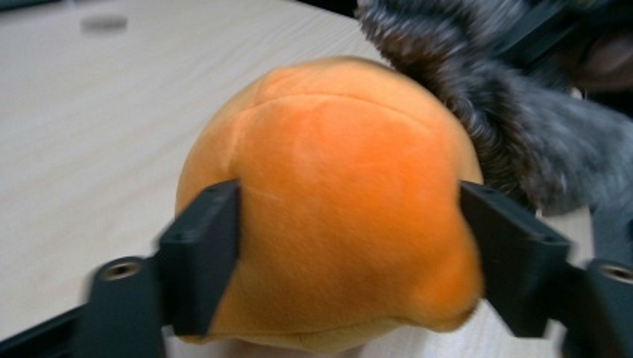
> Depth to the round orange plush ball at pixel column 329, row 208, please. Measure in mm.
80 millimetres
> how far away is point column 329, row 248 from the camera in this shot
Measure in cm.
7.9 centimetres
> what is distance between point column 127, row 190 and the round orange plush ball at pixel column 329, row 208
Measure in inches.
6.9 inches
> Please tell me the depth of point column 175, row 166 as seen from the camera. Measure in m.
0.224 metres
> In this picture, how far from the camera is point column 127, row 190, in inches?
8.1 inches
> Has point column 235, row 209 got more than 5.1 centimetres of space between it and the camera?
yep
